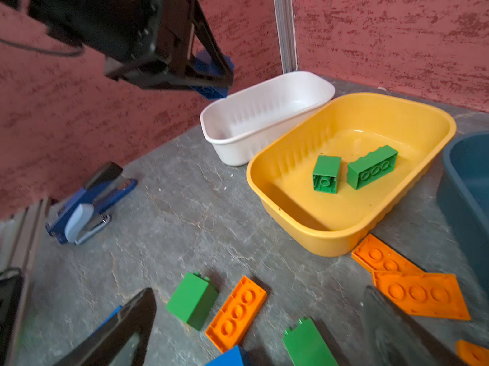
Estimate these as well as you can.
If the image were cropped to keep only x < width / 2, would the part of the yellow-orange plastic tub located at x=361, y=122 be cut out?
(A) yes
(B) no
A
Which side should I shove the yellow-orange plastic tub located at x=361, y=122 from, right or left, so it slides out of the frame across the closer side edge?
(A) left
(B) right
A
